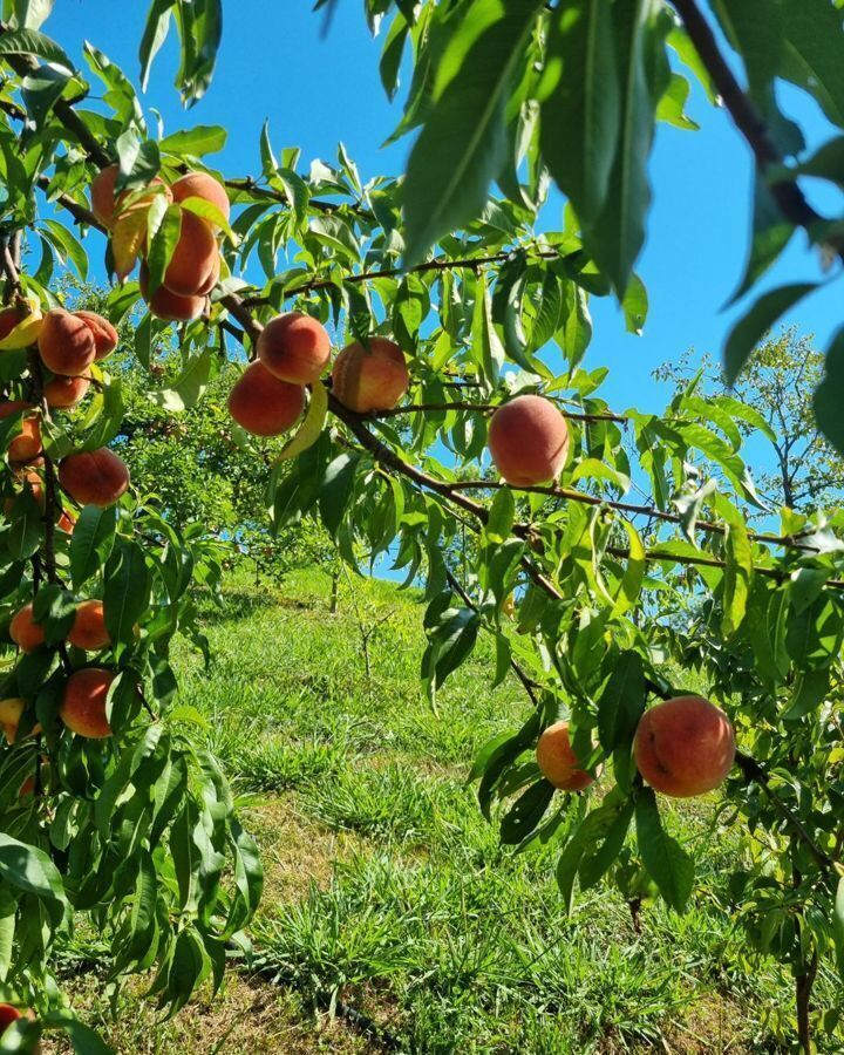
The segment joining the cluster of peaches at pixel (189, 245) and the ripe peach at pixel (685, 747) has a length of 52.4 centimetres.
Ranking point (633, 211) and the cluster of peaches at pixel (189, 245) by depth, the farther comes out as the cluster of peaches at pixel (189, 245).
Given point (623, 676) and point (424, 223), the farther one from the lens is point (623, 676).
